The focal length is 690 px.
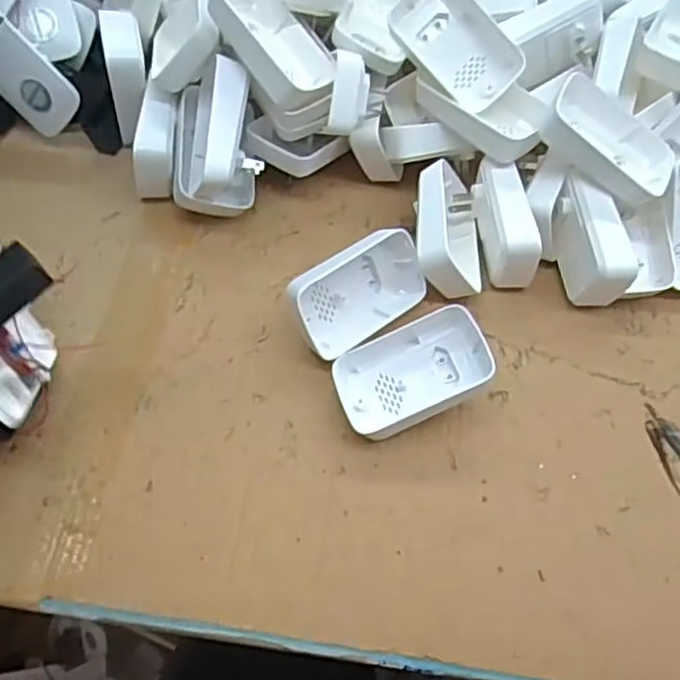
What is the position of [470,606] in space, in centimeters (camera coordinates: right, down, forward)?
(7.5, 15.3, 39.9)

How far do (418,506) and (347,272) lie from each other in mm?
166

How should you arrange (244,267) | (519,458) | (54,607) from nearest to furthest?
(54,607) < (519,458) < (244,267)

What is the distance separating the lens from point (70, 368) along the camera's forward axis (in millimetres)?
470

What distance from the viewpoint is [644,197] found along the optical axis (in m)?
0.465

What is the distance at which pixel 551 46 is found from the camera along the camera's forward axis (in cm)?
52.9

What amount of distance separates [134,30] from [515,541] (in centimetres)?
44.2

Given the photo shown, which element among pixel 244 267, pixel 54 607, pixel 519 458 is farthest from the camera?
pixel 244 267

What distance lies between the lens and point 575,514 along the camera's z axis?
427mm

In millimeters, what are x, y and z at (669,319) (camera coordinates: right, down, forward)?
(238, -15, 496)

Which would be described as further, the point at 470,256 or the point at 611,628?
the point at 470,256

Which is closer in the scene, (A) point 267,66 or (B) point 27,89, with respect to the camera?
(A) point 267,66

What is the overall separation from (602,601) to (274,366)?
0.815 ft

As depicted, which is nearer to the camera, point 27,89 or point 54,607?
point 54,607

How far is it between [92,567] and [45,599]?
30mm

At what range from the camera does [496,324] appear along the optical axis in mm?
489

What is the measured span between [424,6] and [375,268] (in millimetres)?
194

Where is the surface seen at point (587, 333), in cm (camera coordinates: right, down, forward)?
(17.6, -0.5, 49.0)

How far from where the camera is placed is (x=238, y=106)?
0.478 m

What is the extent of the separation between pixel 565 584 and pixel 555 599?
11 mm

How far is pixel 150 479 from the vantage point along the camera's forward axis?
0.432 m

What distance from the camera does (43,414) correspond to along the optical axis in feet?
1.481

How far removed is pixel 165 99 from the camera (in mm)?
516
